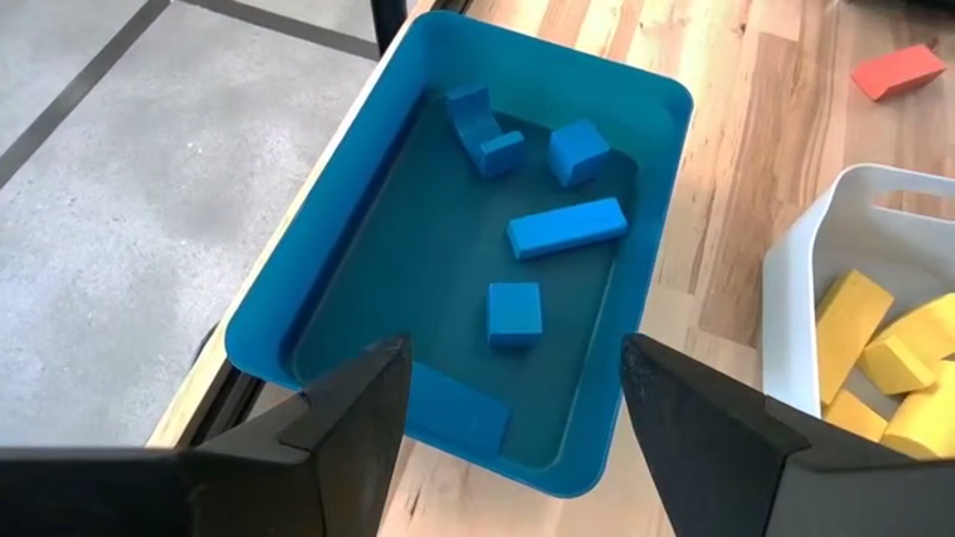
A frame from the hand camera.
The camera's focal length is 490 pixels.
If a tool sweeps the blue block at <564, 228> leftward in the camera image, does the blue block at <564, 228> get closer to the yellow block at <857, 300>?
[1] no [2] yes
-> [1]
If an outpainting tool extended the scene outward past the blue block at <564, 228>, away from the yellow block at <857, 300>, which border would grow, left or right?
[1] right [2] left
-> [2]
